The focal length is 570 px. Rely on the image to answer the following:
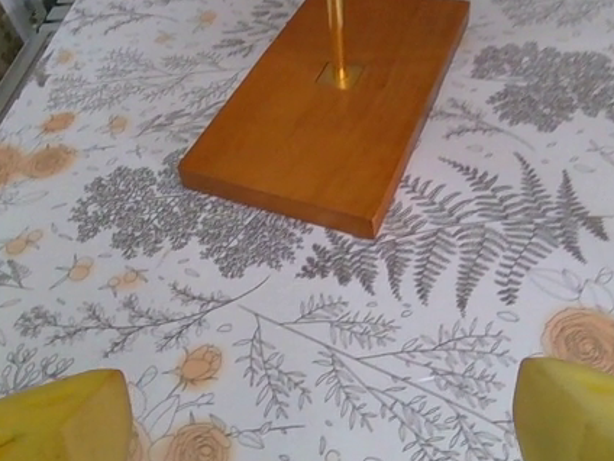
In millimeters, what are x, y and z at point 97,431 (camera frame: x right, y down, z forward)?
(-31, 29, 85)

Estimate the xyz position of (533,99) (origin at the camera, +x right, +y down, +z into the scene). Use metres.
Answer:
(0.143, -0.083, 0.350)

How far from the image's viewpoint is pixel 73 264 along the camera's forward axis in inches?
12.31

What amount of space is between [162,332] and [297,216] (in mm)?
92

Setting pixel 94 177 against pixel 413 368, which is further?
pixel 94 177

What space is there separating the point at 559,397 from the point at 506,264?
0.212m

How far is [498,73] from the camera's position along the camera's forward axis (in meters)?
0.369

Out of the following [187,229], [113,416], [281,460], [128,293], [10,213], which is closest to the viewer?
[113,416]

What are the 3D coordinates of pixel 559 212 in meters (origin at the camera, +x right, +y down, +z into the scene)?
(0.133, -0.010, 0.296)

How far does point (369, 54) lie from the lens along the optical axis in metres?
0.370

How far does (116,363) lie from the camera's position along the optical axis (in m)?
0.274

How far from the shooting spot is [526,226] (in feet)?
0.962

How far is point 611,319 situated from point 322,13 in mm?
279

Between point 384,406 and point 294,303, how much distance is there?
6.6cm

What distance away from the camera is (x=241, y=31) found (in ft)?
1.431

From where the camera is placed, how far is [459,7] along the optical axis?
39.0 centimetres

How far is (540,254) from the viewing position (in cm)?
28.2

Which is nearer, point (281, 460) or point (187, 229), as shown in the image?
point (281, 460)

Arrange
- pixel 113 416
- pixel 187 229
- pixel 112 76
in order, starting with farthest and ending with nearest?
1. pixel 112 76
2. pixel 187 229
3. pixel 113 416

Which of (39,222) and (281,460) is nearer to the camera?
(281,460)

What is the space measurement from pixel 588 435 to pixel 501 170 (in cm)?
26.5

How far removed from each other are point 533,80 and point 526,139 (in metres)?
0.058

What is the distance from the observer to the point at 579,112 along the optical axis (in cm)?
33.9
